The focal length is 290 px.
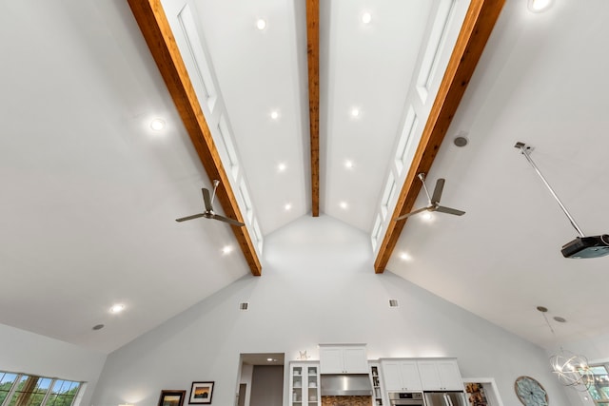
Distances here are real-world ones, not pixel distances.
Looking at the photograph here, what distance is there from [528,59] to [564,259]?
3.11 m

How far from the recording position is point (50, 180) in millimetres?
3188

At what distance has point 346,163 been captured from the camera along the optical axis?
646cm

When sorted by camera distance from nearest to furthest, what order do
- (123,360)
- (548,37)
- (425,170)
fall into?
1. (548,37)
2. (425,170)
3. (123,360)

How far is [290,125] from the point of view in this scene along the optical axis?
18.9 ft

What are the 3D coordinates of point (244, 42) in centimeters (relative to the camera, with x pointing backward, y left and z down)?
(-414, 86, -229)

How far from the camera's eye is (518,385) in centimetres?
610

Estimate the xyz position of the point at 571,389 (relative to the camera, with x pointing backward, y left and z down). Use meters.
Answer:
(-5.91, -5.44, 3.80)

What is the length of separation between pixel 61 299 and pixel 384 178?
20.6 ft

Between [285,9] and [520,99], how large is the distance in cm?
317

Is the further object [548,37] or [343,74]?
[343,74]

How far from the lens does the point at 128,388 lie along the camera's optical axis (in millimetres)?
6340

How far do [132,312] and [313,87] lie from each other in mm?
5797

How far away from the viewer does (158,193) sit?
13.9 ft

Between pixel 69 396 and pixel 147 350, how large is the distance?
5.06 ft

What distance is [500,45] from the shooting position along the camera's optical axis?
2768 mm

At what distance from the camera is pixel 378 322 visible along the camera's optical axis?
22.6 feet

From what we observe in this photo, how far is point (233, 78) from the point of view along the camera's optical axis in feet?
14.8

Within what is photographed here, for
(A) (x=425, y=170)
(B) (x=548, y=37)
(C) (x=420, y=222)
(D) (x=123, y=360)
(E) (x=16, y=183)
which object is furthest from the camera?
(D) (x=123, y=360)

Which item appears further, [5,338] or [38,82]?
[5,338]

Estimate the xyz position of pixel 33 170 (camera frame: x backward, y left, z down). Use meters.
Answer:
(-3.02, 2.81, -0.34)

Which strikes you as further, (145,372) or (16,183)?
(145,372)

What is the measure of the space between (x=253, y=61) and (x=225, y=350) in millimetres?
6051
